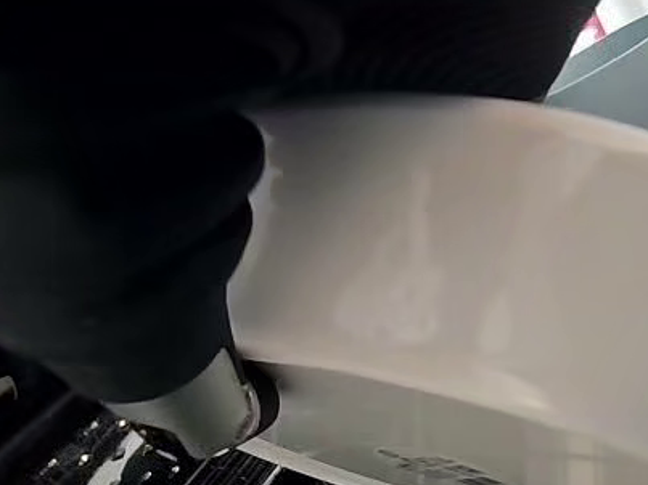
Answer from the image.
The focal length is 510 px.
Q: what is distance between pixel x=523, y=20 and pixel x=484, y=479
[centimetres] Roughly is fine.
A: about 16 centimetres
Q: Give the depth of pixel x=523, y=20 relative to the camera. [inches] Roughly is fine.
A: about 3 inches
